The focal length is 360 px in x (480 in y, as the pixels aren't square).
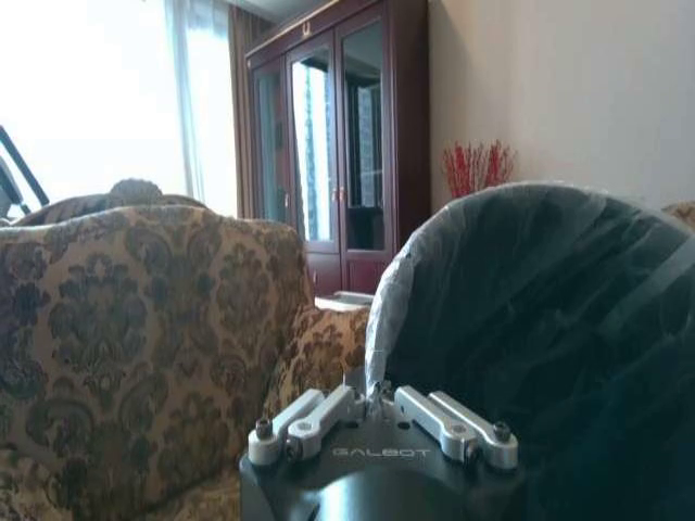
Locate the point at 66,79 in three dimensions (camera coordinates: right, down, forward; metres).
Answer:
(-1.957, -0.941, 2.421)

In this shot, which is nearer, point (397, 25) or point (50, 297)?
point (50, 297)

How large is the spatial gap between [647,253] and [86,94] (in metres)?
3.200

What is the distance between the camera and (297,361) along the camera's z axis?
1008 mm

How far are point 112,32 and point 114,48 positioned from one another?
0.085 meters

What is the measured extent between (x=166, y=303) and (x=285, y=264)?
1.317 ft

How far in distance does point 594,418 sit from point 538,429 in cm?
3.5

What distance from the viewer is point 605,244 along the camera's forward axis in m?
0.233

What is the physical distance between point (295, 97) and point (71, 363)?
2.308m

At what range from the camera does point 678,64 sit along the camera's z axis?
5.240ft

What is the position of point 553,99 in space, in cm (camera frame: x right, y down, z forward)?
(110.9, -67.2, 192.9)

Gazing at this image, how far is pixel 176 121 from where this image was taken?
2.888m

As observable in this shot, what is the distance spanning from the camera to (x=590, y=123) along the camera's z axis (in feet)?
5.979

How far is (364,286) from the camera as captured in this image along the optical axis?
7.742ft

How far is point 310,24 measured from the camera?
2.541m

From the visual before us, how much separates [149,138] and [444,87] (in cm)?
224.9

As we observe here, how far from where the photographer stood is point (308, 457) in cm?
12.7

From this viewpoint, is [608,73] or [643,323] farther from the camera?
[608,73]

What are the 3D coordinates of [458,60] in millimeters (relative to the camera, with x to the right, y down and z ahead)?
(693, -979, 2273)

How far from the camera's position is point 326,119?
100.14 inches

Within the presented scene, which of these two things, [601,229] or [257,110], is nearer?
[601,229]

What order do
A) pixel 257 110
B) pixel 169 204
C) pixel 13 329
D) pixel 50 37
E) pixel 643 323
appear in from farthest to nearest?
pixel 257 110 > pixel 50 37 > pixel 169 204 > pixel 13 329 > pixel 643 323

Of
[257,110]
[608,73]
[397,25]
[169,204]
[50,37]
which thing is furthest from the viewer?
[257,110]
